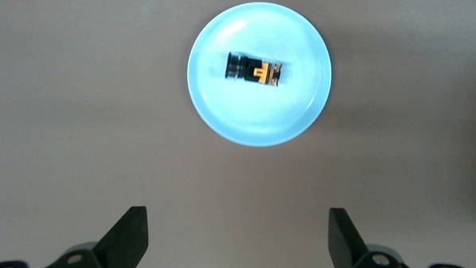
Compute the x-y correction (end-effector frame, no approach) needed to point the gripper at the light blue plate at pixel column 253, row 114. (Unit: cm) right: 0.5 / up: 3.0
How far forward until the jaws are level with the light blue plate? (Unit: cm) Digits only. 26.5
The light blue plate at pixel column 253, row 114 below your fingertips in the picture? no
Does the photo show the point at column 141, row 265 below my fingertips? yes
